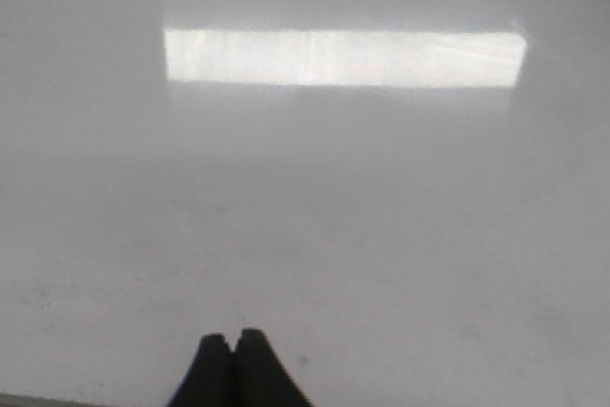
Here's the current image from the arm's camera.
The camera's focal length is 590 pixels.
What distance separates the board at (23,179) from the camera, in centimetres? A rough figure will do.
The board at (23,179) sits about 17 centimetres away.
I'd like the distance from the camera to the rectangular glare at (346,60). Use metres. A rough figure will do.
Estimated at 0.17 metres.
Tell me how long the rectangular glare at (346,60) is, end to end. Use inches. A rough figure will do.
Approximately 4 inches.
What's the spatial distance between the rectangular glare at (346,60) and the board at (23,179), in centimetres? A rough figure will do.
Around 10 centimetres.
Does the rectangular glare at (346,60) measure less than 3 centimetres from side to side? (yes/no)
yes
